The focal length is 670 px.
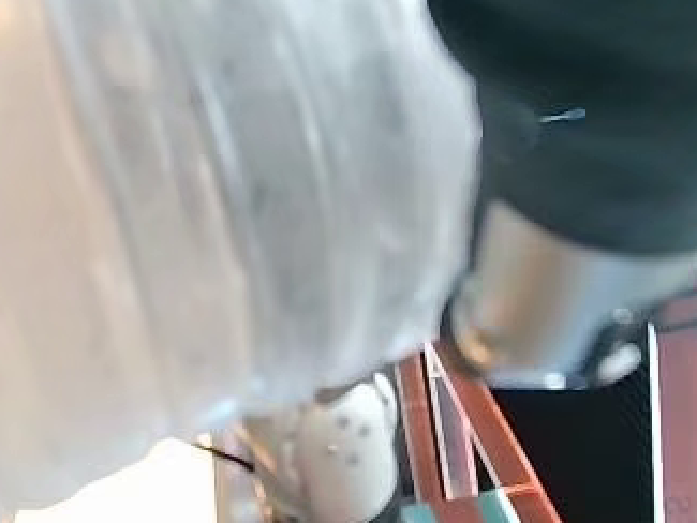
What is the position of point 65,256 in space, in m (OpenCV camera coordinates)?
(-0.037, -0.001, 0.083)

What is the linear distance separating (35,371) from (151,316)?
0.016 m

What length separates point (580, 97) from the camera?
0.228 ft

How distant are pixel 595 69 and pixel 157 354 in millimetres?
61

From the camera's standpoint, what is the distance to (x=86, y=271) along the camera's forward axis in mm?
84

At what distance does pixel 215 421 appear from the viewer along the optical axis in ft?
0.326

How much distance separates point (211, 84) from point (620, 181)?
51 mm

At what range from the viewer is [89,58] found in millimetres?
85

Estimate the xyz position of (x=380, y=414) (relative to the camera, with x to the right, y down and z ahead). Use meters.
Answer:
(0.013, 0.068, 0.308)

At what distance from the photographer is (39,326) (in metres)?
0.082

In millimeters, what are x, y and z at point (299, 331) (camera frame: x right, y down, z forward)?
(-7, 10, 95)

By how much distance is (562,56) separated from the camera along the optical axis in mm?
68

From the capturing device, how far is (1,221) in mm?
81

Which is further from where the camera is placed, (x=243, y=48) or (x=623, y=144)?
(x=243, y=48)

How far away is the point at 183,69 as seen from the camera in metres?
0.088

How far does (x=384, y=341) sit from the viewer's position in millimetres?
104

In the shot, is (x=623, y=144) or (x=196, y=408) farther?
(x=196, y=408)
